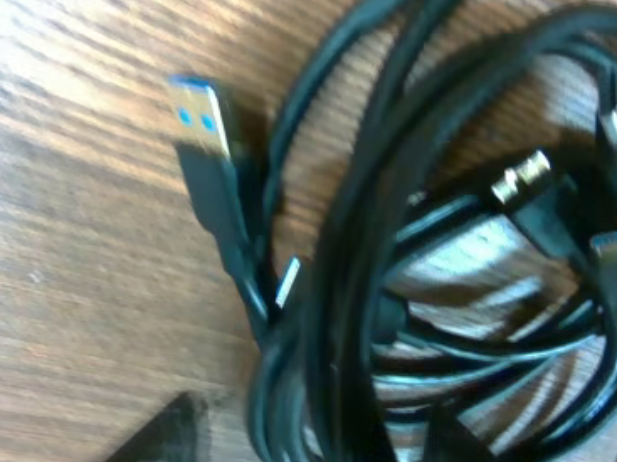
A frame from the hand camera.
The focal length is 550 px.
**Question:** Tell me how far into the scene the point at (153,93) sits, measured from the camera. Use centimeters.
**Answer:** ~10.6 cm

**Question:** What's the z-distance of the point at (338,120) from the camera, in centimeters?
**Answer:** ~11.7 cm

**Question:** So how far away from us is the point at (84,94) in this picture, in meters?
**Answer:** ~0.103 m

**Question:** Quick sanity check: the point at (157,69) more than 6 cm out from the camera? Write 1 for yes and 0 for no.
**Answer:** 1

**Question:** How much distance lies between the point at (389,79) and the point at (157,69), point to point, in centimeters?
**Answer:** ~4.6 cm

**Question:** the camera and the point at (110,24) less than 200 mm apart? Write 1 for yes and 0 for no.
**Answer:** 1

